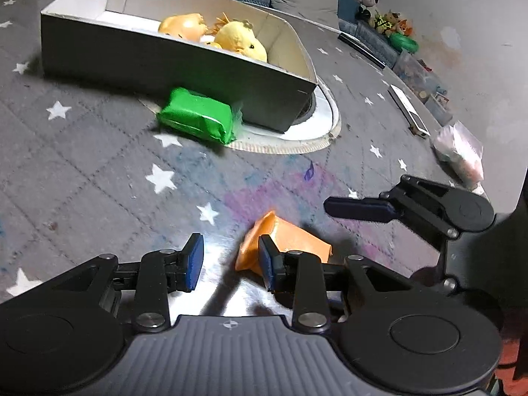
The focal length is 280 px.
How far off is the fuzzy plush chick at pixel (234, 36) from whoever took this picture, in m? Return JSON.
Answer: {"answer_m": 0.312}
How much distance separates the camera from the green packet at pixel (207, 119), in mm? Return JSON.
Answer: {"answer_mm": 230}
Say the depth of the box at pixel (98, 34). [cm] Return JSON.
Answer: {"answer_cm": 20.1}
